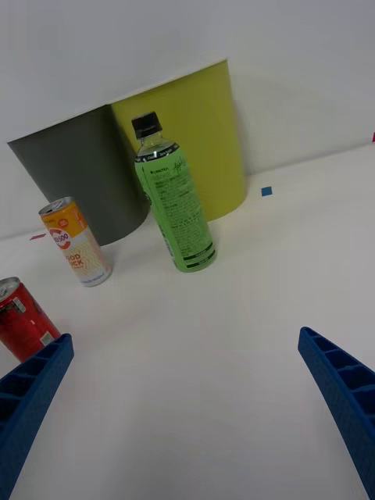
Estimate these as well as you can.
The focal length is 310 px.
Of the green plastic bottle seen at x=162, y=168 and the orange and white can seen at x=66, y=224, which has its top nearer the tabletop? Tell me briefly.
The orange and white can is less tall.
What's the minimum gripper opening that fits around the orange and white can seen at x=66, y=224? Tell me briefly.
About 0.049 m, judging by the image.
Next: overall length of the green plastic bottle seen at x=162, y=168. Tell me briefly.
0.205 m, roughly.
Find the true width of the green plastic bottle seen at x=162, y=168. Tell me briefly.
Probably around 0.057 m.
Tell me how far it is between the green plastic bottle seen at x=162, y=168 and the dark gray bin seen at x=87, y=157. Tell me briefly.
About 0.216 m.
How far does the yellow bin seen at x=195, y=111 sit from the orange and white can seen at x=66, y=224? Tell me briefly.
About 0.243 m, straight-line.
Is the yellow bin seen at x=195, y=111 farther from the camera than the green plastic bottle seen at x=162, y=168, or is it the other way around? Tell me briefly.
It would be the yellow bin.
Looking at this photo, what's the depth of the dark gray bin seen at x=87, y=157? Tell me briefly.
I'd say 0.506 m.
